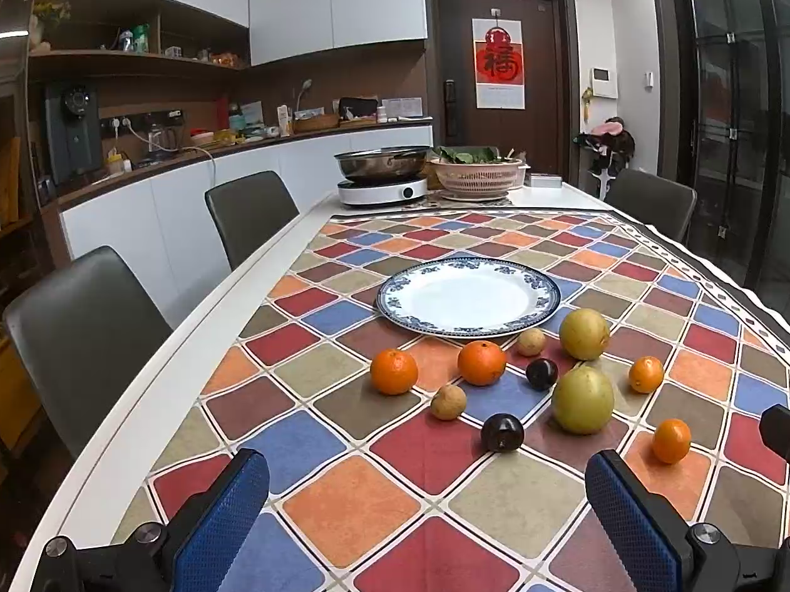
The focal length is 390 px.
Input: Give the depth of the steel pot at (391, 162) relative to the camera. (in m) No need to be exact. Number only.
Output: 0.88
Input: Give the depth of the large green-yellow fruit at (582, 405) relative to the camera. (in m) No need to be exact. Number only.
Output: 0.25
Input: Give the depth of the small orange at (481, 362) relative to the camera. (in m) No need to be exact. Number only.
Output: 0.31
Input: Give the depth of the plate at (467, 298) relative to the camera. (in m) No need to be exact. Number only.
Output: 0.46
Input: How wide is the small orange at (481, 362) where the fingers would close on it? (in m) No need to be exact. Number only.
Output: 0.04
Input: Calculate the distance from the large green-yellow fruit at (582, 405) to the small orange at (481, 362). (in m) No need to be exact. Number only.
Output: 0.09
